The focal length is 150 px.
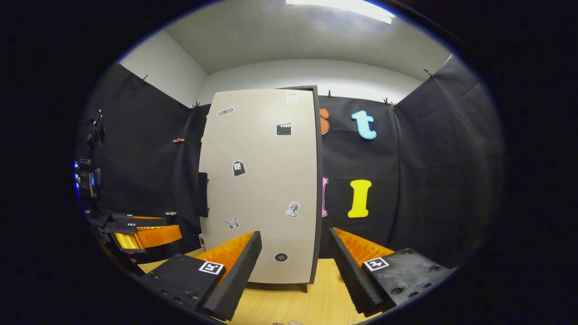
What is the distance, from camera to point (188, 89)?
3.911 feet

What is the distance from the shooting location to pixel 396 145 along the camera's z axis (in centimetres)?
89.9

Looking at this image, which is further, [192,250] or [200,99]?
[200,99]

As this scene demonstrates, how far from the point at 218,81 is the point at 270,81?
0.756 metres

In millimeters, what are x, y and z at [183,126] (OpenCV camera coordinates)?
(-980, -411, 1020)

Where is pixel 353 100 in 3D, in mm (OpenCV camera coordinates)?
(520, -604, 991)

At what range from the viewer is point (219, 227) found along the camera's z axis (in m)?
0.383

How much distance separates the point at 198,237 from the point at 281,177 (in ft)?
3.366

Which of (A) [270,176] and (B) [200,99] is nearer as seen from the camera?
(A) [270,176]

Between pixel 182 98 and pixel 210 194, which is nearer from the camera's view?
pixel 210 194

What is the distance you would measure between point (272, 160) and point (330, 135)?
26.71 inches

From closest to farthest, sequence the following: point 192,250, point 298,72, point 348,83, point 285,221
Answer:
1. point 285,221
2. point 192,250
3. point 348,83
4. point 298,72

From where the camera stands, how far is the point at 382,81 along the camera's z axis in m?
1.029

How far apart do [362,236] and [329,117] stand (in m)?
1.012

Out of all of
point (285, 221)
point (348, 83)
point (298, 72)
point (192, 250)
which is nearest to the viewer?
point (285, 221)

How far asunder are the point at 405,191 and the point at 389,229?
13.64 inches

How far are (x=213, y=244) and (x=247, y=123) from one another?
47.6cm

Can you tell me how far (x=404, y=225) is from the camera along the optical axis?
0.696 metres

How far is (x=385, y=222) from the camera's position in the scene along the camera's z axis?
0.825 meters

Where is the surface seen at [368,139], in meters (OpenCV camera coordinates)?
(0.570, -0.218, 0.932)

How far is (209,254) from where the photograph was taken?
8.1 centimetres

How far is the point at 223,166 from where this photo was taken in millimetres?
412

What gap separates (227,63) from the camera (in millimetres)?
1392
